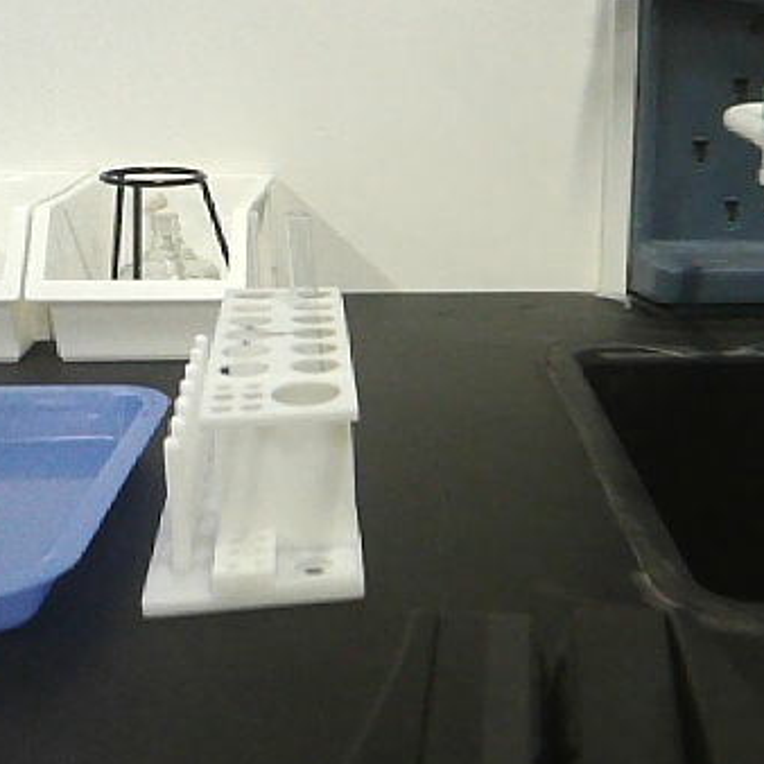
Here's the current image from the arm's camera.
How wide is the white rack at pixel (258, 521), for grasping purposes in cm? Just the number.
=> 8.5
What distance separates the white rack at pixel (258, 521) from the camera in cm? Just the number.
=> 53.7
